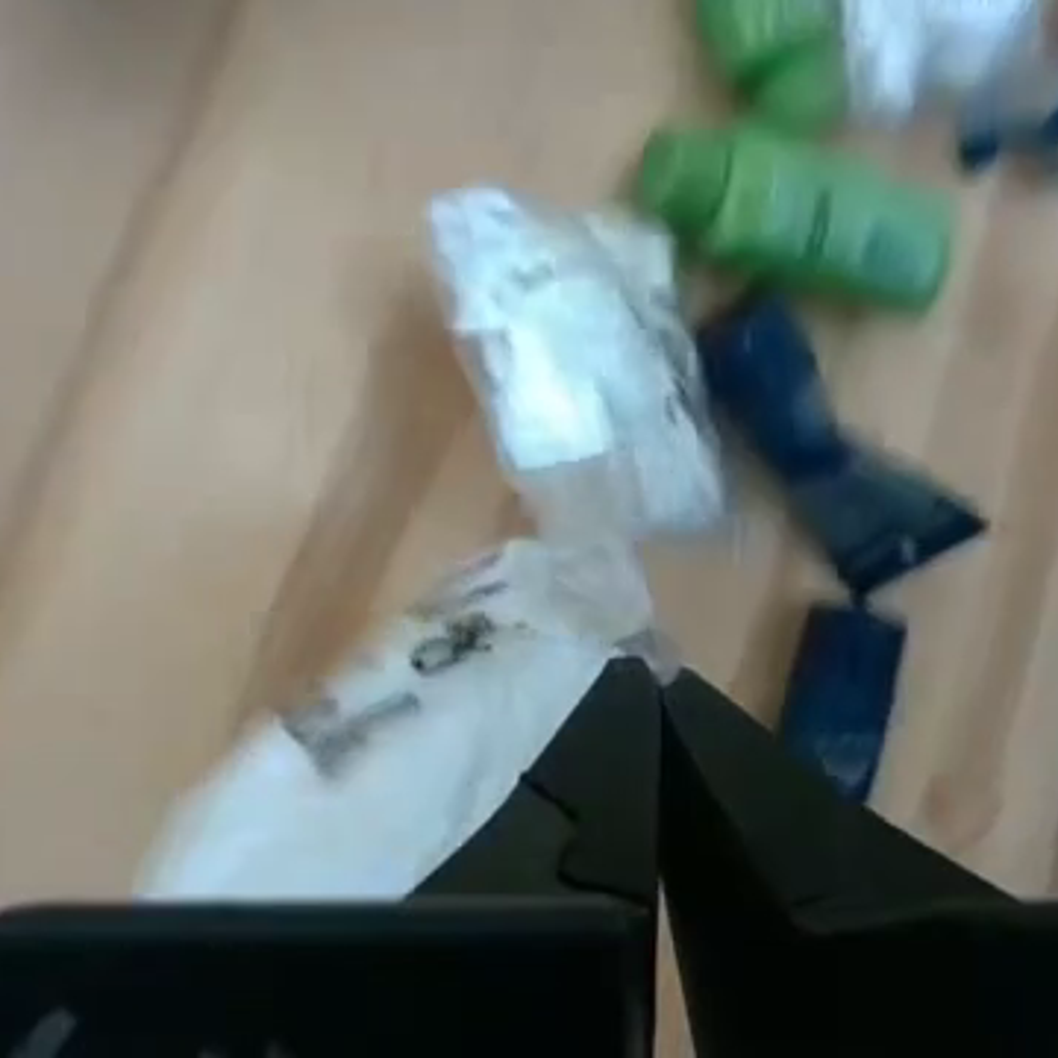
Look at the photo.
What gripper opening do I need for the green bottle located at column 780, row 207?

roughly 3.8 cm

camera to the green bottle located at column 780, row 207 distance pls

The green bottle located at column 780, row 207 sits about 24.7 cm away.

What depth would a depth sensor at the camera report for the white packet located at column 577, row 357?

Looks like 22.3 cm.

